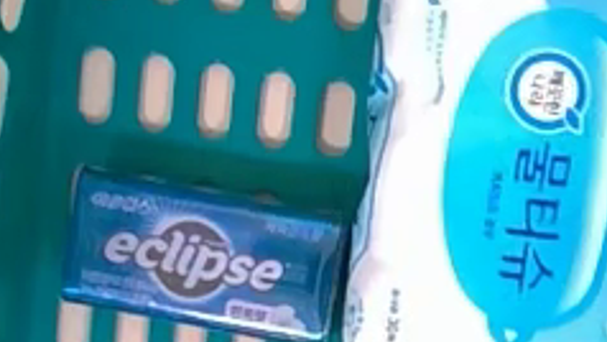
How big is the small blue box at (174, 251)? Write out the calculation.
Real span ≈ 7.6 cm
Edges: (70, 232), (336, 282)
Span in pixels = √((336 - 70)² + (282 - 232)²) = 271 px
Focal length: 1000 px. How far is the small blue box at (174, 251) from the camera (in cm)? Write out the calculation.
Depth = focal length × real span / span in pixels = 1000 × 7.6 / 271 = 28.0 cm
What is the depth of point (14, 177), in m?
0.283
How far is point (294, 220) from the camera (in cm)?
28.0
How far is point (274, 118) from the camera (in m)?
0.297
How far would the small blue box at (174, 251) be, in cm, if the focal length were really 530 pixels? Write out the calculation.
Depth = focal length × real span / span in pixels = 530 × 7.6 / 271 = 14.9 cm
